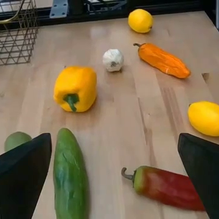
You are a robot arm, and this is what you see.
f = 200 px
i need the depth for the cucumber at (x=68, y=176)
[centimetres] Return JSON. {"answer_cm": 26.1}
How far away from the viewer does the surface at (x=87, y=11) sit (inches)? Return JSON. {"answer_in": 22.6}
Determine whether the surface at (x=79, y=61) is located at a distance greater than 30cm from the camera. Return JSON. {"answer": true}
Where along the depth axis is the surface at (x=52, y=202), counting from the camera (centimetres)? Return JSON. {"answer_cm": 28.0}
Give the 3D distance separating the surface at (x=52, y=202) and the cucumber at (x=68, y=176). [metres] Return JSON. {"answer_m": 0.056}
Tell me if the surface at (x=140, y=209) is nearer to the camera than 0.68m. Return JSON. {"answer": true}
